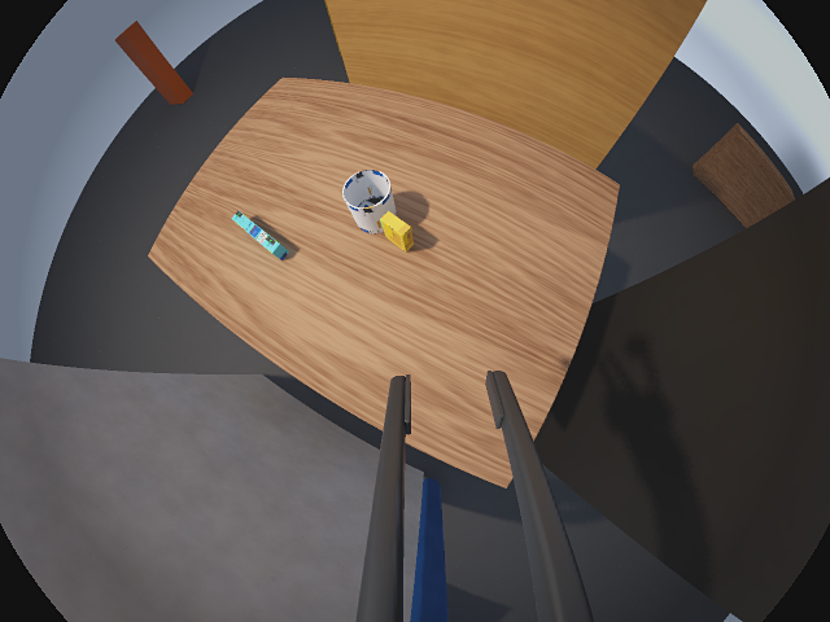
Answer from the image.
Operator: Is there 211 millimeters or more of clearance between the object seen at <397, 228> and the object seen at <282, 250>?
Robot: no
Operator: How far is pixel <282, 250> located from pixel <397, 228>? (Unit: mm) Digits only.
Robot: 169
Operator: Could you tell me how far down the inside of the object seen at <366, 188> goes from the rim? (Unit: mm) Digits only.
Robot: 62
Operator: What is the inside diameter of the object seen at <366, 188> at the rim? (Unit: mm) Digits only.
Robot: 55
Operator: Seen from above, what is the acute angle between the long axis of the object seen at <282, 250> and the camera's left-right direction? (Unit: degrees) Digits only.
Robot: 36
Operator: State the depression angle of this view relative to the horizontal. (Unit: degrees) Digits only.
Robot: 79
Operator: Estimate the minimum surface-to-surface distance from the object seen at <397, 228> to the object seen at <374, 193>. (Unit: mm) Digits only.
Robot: 5
